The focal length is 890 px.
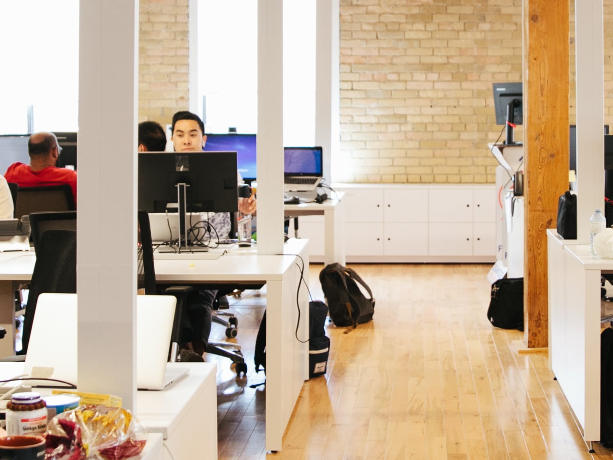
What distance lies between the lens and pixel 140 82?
9194 millimetres

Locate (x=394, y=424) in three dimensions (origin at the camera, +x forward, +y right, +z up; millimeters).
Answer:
(3835, 379, -840)

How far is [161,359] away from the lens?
1.97 m

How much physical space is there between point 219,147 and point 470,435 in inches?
155

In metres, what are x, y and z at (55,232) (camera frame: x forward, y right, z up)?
(3.18, -0.86, -0.01)

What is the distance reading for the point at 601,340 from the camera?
3.40 m

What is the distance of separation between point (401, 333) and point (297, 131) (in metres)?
4.02

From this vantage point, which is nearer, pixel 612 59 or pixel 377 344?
pixel 377 344

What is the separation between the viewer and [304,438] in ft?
12.1

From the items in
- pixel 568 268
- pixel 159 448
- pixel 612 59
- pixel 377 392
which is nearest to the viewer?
pixel 159 448

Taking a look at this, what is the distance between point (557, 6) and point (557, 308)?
1.80 metres

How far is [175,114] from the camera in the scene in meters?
5.20

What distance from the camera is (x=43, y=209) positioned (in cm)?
460

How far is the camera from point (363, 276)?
323 inches

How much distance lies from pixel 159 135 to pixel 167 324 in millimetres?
3473

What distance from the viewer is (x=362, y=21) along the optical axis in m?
9.04

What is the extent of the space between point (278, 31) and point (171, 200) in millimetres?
922

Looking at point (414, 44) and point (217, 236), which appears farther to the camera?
point (414, 44)

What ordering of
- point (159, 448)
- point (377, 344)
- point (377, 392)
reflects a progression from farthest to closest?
point (377, 344), point (377, 392), point (159, 448)

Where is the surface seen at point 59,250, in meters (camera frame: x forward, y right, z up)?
(3.18, -0.84, -0.07)

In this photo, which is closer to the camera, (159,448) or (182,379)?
(159,448)

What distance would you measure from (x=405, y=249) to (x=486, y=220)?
0.86 m

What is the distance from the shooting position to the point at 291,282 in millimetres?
3822
